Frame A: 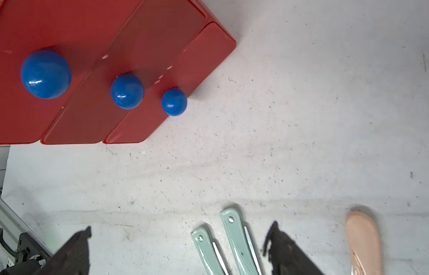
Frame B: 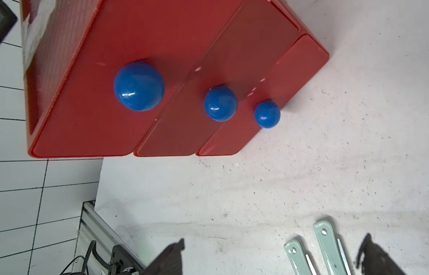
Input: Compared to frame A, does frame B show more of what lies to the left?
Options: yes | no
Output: yes
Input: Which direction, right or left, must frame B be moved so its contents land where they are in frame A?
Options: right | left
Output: left
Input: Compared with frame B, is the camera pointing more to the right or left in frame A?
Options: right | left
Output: right
